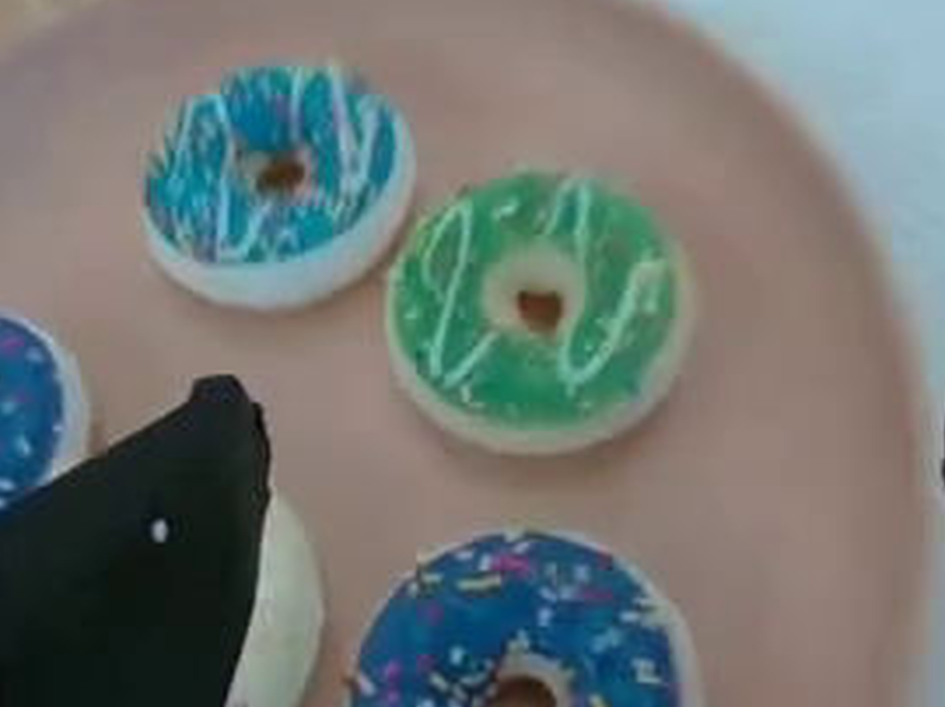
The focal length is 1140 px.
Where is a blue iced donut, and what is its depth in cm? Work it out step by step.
Position in the image: (526, 624)
Opposite edges: (351, 691), (698, 691)
Size in pixels = 698 - 351 = 347 px
Actual size ≈ 4.8 cm
Depth = focal length × actual size / size in pixels = 1140 × 4.8 / 347 = 15.8 cm
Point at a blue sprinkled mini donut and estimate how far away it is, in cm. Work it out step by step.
Position in the image: (278, 173)
Opposite edges: (145, 185), (411, 185)
Size in pixels = 411 - 145 = 266 px
Actual size ≈ 4.7 cm
Depth = focal length × actual size / size in pixels = 1140 × 4.7 / 266 = 20.1 cm
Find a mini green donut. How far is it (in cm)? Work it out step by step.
Position in the image: (537, 288)
Opposite edges: (386, 313), (691, 313)
Size in pixels = 691 - 386 = 305 px
Actual size ≈ 5.0 cm
Depth = focal length × actual size / size in pixels = 1140 × 5.0 / 305 = 18.7 cm
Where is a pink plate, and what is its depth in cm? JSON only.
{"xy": [754, 495], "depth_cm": 17.5}
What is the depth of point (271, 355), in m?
0.199
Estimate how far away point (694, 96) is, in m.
0.199
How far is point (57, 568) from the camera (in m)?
0.069
